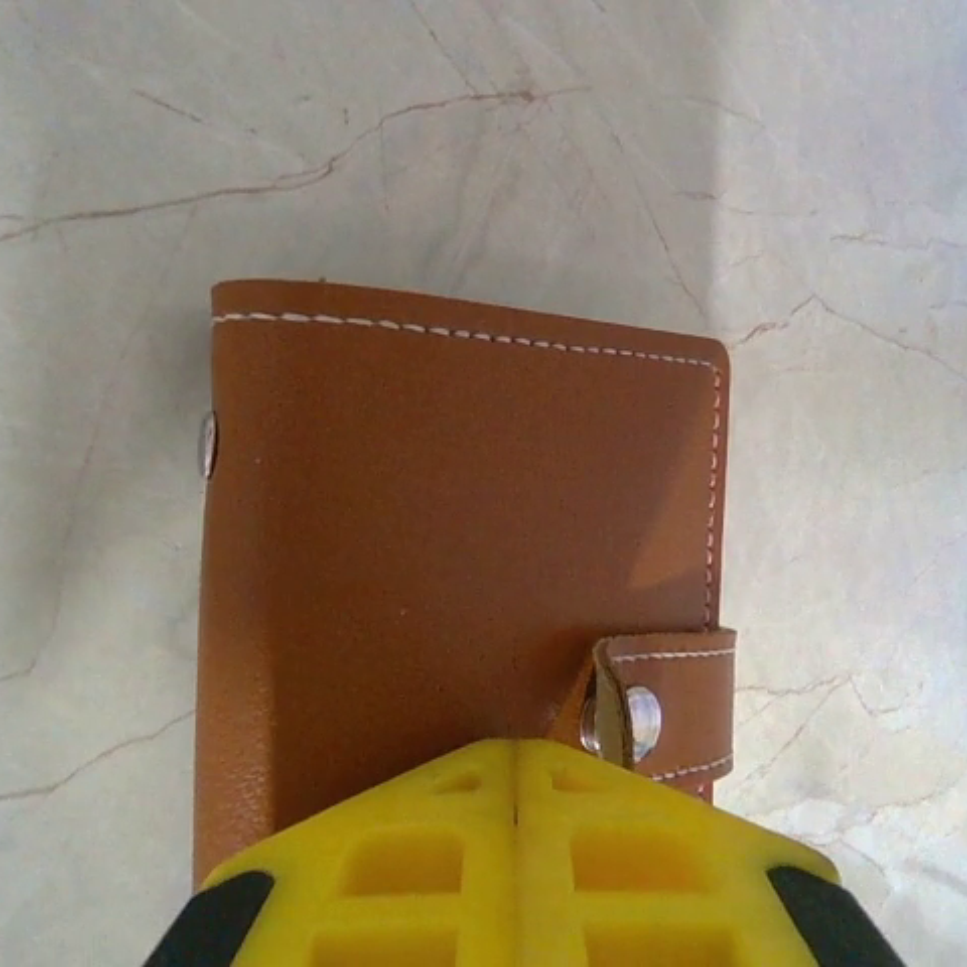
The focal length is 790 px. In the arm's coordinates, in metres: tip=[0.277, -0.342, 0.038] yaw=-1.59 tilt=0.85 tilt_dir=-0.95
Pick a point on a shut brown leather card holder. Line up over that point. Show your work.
Shut brown leather card holder: at (460, 585)
Spot straight below the gripper: (425, 750)
Offset right in the picture ≈ -0.005 m, ignoring height (the point only appears right of the landing spot because of the viewpoint)
Offset up in the picture ≈ 0.024 m
Picture right, in the arm's axes = (cos(yaw), sin(yaw)) = (cos(-1.59), sin(-1.59)) = (-0.019, -1.000)
Picture up, in the arm's axes = (-sin(yaw), cos(yaw)) = (1.000, -0.019)
Move = offset right · picture right + offset up · picture up = -0.005 · (-0.019, -1.000) + 0.024 · (1.000, -0.019) = (0.024, 0.005) m
Goal = tip + move = (0.277, -0.342) + (0.024, 0.005) = (0.301, -0.337) m
Distance to move = √(0.024² + 0.005²) = 0.025 m
Lined up before moving (within 0.02 m)? 0.025 ≥ 0.02, so no
